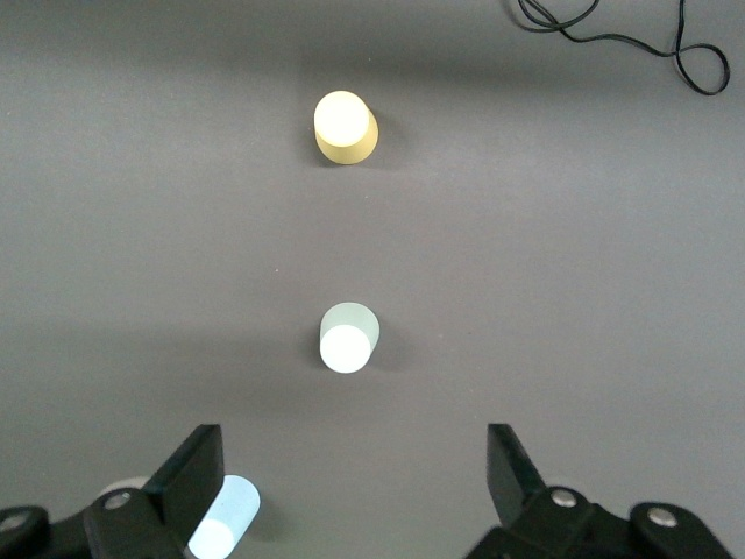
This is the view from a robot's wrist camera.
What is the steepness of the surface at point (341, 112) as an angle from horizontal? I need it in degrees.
2
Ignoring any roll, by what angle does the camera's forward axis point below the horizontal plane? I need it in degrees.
82
